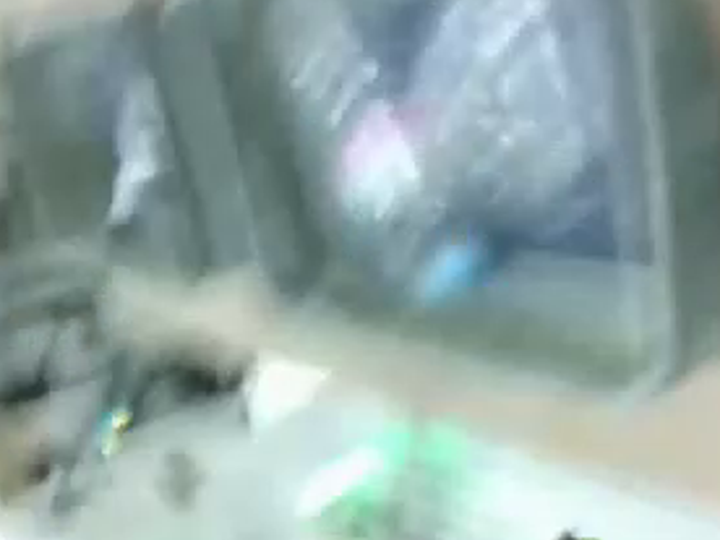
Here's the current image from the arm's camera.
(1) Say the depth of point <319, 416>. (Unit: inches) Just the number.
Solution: 36.6
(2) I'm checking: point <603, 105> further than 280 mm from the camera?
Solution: Yes.
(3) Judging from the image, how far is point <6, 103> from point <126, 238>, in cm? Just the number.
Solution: 16.4
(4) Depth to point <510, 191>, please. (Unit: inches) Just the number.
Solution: 18.3
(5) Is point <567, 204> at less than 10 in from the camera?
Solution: No.
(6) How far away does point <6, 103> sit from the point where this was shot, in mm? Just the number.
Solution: 796
